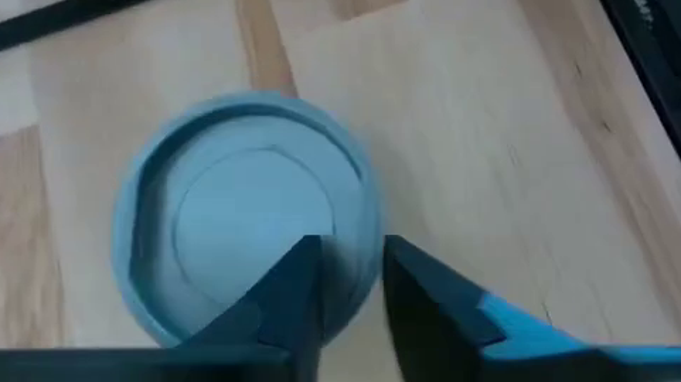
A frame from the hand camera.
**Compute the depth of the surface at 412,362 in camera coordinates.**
0.085 m.

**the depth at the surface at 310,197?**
0.110 m.

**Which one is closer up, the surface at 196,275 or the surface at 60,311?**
The surface at 196,275.

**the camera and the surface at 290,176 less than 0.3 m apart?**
Yes.

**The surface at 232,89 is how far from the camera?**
0.142 m.

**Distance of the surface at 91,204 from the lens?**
0.138 m.

